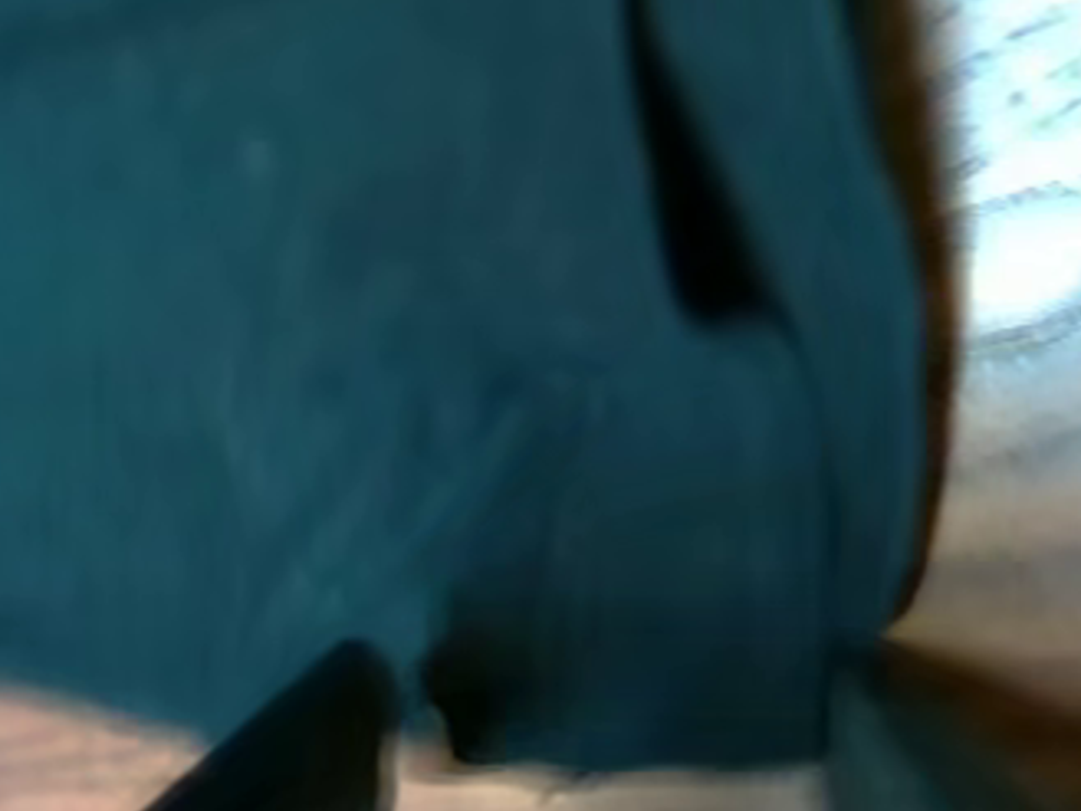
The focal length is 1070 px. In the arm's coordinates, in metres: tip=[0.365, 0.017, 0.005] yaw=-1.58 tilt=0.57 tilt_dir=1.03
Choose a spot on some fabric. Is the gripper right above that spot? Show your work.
Fabric: at (277, 261)
Where the gripper would land: (663, 640)
Offset right in the picture ≈ -0.050 m
Offset up in the picture ≈ 0.035 m
Picture right, in the arm's axes = (cos(yaw), sin(yaw)) = (cos(-1.58), sin(-1.58)) = (-0.009, -1.000)
Picture up, in the arm's axes = (-sin(yaw), cos(yaw)) = (1.000, -0.009)
Move = offset right × picture right + offset up × picture up = -0.050 × (-0.009, -1.000) + 0.035 × (1.000, -0.009) = (0.035, 0.050) m
New position = tip + move = (0.365, 0.017) + (0.035, 0.050) = (0.400, 0.067) m
Length of the move = √(0.035² + 0.050²) = 0.061 m
Lined up (within 0.02 m)? 0.061 ≥ 0.02, so no
